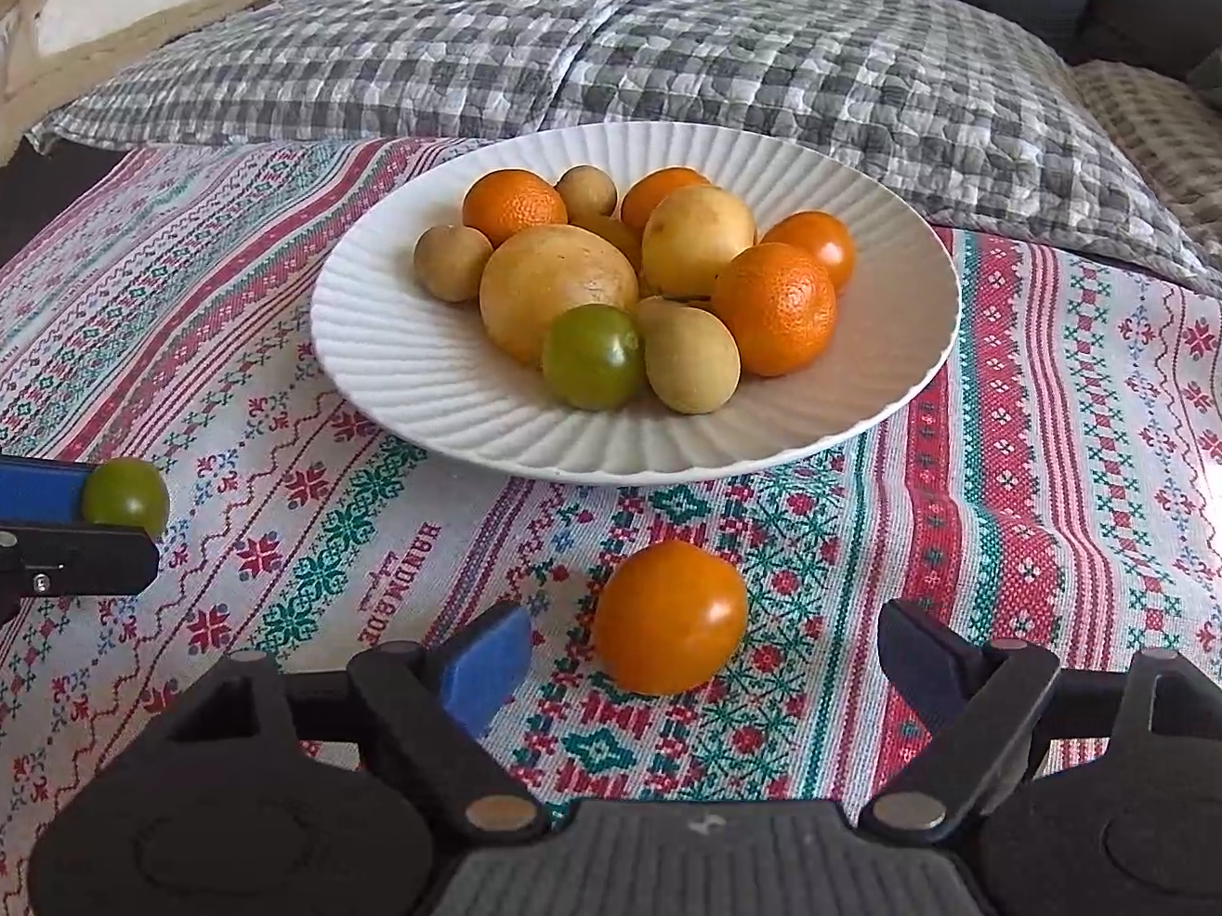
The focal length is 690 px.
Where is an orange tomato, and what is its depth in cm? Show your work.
Position in the image: (669, 617)
Endpoints: (633, 692), (704, 551)
Apparent size = √((704 - 633)² + (692 - 551)²) = 158 px
Physical size ≈ 3.5 cm
Distance = focal length × physical size / apparent size = 690 × 3.5 / 158 = 15.3 cm
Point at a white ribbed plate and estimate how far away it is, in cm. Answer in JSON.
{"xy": [412, 367], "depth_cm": 18.6}
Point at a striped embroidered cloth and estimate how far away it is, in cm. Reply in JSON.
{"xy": [1062, 413], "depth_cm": 22.1}
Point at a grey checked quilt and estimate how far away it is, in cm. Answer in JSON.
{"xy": [709, 51], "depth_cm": 34.1}
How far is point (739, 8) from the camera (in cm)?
40.9
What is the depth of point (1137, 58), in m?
0.561
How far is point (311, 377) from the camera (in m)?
0.218
